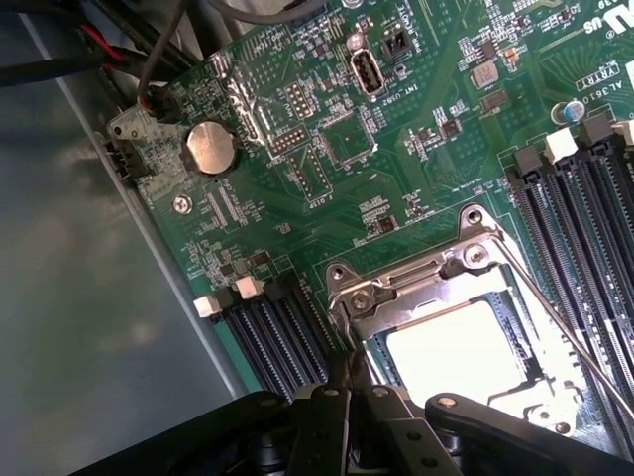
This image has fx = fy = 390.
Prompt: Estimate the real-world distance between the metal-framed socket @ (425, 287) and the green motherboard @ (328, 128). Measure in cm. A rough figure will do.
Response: 7 cm.

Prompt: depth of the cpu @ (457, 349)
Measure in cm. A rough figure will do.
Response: 15 cm.

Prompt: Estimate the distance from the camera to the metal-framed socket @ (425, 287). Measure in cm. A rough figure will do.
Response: 15 cm.

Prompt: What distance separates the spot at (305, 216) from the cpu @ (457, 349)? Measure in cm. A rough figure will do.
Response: 8 cm.

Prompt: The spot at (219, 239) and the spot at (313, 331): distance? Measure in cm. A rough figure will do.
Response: 6 cm.

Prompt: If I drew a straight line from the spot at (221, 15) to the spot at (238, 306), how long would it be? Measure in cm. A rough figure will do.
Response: 12 cm.

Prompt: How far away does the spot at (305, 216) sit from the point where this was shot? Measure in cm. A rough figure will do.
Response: 16 cm.

